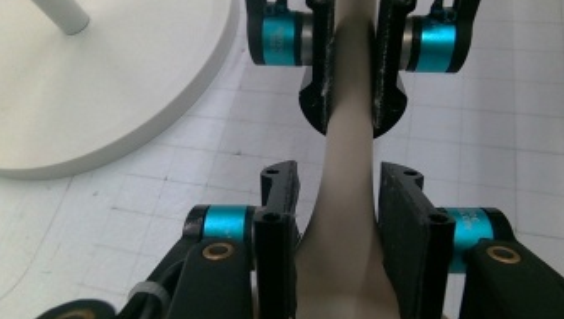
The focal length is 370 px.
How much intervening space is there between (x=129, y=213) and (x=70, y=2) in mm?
137

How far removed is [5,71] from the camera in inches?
9.25

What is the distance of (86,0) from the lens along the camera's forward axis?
0.826 feet

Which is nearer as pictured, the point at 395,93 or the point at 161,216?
the point at 395,93

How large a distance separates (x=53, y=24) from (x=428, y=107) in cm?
23.9

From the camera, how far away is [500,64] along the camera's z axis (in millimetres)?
184

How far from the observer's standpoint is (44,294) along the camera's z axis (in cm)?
17.6

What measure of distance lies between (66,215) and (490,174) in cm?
20.9

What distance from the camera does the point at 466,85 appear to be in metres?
0.182

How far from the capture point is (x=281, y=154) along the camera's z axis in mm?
185

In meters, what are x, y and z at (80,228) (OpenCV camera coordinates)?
(-0.102, 0.035, 0.188)

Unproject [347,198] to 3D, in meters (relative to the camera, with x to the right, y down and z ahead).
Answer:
(0.016, 0.009, 0.087)

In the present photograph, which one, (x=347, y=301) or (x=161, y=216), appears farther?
(x=161, y=216)

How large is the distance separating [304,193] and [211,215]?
0.097 metres

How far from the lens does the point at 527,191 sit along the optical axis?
0.502 ft

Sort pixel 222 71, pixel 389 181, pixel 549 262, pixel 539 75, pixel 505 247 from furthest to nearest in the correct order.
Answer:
pixel 222 71
pixel 539 75
pixel 549 262
pixel 389 181
pixel 505 247

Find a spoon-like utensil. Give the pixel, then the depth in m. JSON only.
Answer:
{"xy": [347, 227], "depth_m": 0.086}

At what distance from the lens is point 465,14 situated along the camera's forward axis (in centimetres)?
9.3
